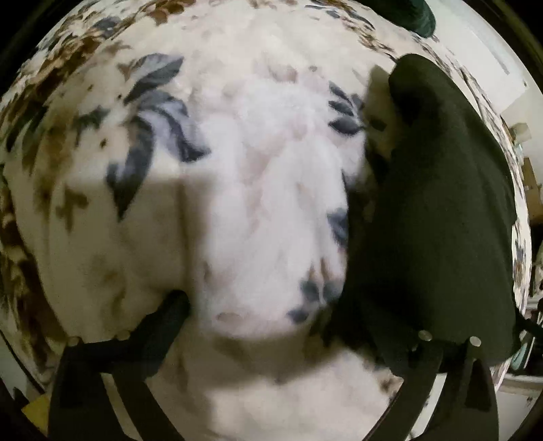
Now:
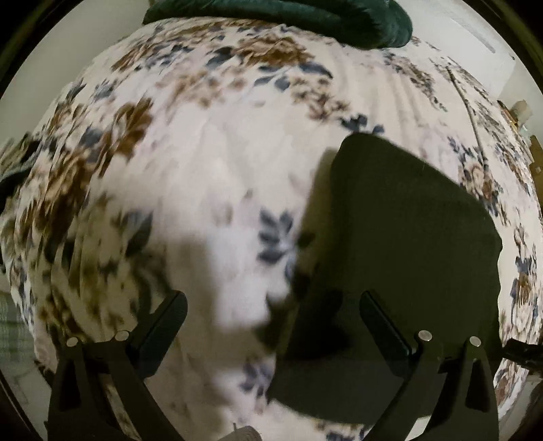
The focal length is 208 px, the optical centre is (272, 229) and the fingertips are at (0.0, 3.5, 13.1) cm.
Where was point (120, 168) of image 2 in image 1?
[147, 26]
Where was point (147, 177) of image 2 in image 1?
[182, 34]
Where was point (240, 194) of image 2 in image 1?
[303, 65]
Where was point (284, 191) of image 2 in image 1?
[351, 78]
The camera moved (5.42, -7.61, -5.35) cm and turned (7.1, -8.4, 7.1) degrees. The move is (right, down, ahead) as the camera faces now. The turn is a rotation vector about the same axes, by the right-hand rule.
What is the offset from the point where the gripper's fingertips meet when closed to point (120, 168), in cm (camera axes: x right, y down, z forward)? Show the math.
Match in image 1: (147, 26)
Lens distortion: too large to triangulate
Depth ≈ 17.5 cm
Right of the camera ≈ -16.6 cm
Down from the camera ≈ -6.6 cm
From the fingertips = (right, down, depth) - fingertips = (-16.6, -6.6, 17.5) - (0.0, 3.5, 13.1) = (-16.6, -10.1, 4.4) cm
Between the fingers? no
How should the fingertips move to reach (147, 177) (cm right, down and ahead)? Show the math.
Match in image 1: (182, 34)
Lens distortion: too large to triangulate
Depth ≈ 17.5 cm
Right of the camera ≈ -12.5 cm
Down from the camera ≈ -5.2 cm
From the fingertips = (right, down, depth) - fingertips = (-12.5, -5.2, 17.5) - (0.0, 3.5, 13.1) = (-12.5, -8.7, 4.4) cm
Between the fingers? no
